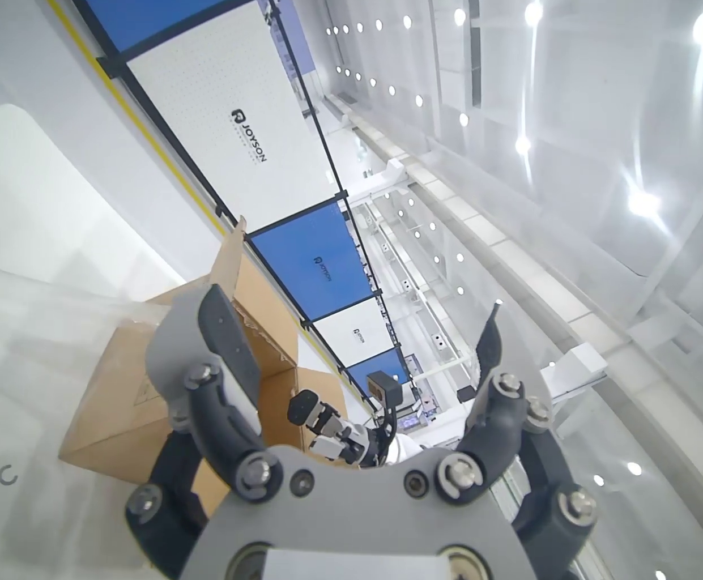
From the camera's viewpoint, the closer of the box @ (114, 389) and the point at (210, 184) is the box @ (114, 389).
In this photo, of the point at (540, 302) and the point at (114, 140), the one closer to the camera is the point at (114, 140).
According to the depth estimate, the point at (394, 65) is 9.90 m from the camera.
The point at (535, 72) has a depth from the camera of 6.38 m.
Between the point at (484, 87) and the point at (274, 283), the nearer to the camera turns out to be the point at (274, 283).
